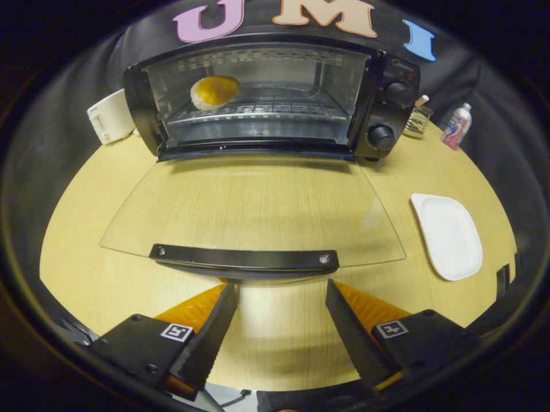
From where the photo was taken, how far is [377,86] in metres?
0.138

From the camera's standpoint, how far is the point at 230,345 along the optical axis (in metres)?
0.114

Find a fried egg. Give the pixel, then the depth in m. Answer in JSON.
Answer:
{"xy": [213, 91], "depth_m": 0.173}

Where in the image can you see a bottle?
(456, 126)

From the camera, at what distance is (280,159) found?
0.836ft

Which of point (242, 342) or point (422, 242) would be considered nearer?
point (242, 342)

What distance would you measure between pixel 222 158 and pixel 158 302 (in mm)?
230

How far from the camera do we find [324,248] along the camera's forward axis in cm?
17.3

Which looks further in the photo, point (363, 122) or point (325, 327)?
point (363, 122)

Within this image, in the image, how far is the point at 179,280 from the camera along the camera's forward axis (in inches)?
6.05

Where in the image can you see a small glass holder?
(417, 121)

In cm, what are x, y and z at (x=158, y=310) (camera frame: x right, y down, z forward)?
(-11.6, 11.5, 12.9)

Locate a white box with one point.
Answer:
[111,117]

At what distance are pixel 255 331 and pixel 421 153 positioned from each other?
1.485 ft

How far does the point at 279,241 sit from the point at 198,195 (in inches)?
4.73

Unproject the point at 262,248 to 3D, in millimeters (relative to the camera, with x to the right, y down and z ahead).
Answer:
(-13, 47, 175)

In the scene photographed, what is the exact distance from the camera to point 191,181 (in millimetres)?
236

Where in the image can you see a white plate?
(448, 235)

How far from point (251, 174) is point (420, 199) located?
0.233 meters

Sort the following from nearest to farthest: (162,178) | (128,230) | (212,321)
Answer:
(212,321) < (128,230) < (162,178)

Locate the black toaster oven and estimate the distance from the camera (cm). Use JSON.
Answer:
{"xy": [389, 98], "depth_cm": 14.0}

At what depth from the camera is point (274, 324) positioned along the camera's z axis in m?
0.128

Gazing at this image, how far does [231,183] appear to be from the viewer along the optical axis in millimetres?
230
